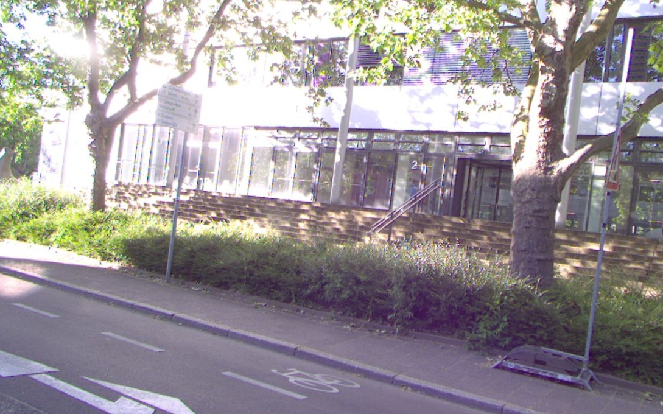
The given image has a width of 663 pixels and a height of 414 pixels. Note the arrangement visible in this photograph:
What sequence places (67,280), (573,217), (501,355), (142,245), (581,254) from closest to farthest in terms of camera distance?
(501,355), (67,280), (142,245), (581,254), (573,217)

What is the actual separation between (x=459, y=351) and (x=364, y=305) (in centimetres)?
175

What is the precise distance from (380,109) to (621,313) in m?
17.2

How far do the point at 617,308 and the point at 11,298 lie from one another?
27.8 ft

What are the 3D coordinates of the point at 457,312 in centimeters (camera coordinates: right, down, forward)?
(180, 145, 849)

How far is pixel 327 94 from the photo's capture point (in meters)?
13.2

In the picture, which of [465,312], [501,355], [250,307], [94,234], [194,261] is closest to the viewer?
[501,355]

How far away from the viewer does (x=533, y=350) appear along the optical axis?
24.1 ft

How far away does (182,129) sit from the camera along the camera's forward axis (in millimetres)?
11287

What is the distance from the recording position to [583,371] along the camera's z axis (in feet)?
23.9

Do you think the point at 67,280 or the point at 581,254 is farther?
the point at 581,254

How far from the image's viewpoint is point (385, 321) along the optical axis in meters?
9.13

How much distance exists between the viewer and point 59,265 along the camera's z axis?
12.2m

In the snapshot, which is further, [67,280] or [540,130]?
[67,280]

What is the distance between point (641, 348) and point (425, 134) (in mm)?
16858

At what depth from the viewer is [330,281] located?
31.4 feet

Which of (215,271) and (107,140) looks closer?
(215,271)

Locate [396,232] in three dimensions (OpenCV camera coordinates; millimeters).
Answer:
(1882, 724, 17379)

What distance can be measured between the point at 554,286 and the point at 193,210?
15431 millimetres

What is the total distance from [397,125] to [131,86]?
11.2 metres

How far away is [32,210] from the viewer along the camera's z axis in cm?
1494

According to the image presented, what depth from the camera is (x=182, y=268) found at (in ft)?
38.1

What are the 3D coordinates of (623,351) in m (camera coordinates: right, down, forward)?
(3.59, 1.72, 7.25)
